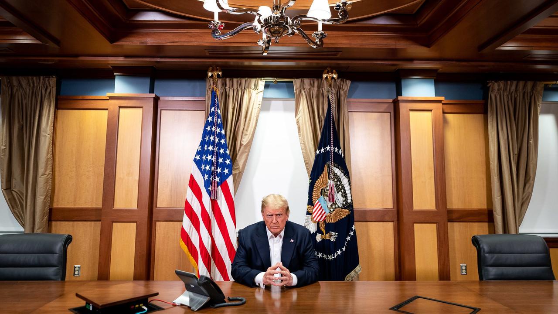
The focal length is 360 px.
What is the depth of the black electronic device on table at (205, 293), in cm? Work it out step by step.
Edge pixels: (175, 270), (245, 302)
Actual span ~ 39.5 cm
Span in pixels = sqrt((245 - 175)**2 + (302 - 270)**2) = 77 px
Depth = focal length * actual span / span in pixels = 360 * 39.5 / 77 = 184.7 cm
